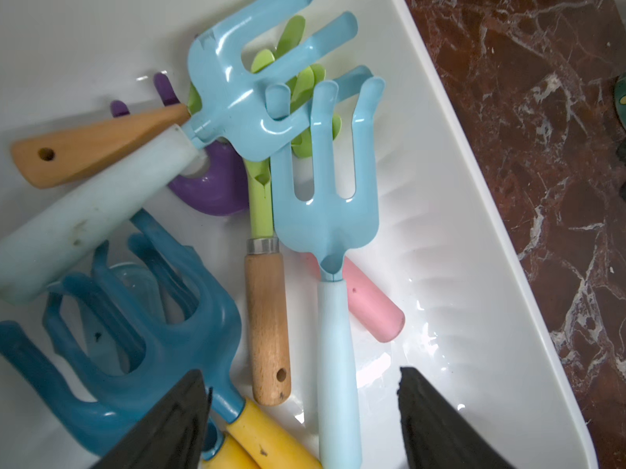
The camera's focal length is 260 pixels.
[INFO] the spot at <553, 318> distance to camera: 25.9 cm
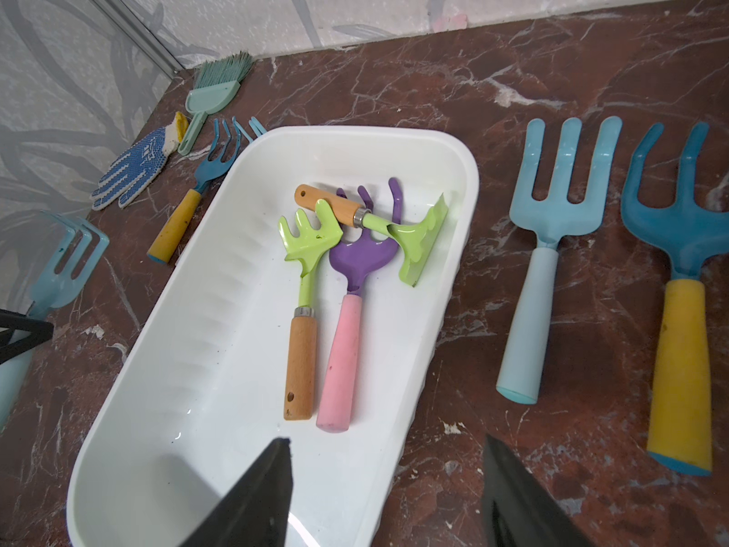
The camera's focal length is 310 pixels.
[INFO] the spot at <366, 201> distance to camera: 31.1 cm
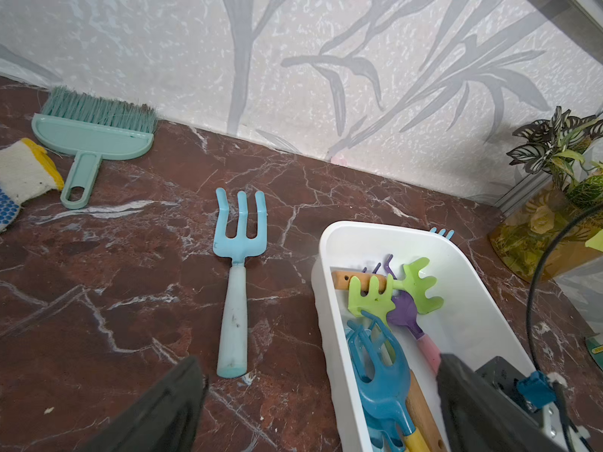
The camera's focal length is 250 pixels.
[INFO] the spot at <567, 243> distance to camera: 45.7 cm
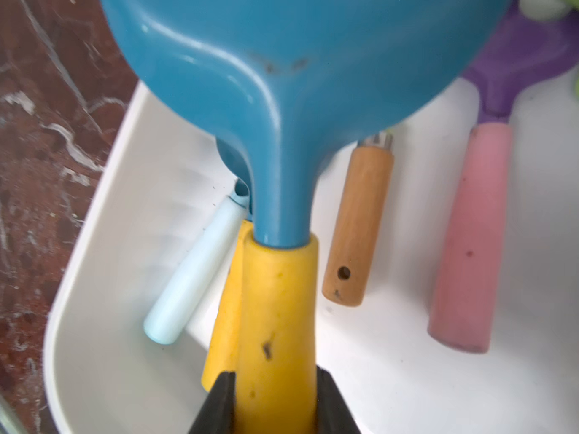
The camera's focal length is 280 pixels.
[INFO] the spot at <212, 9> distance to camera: 4.8 cm
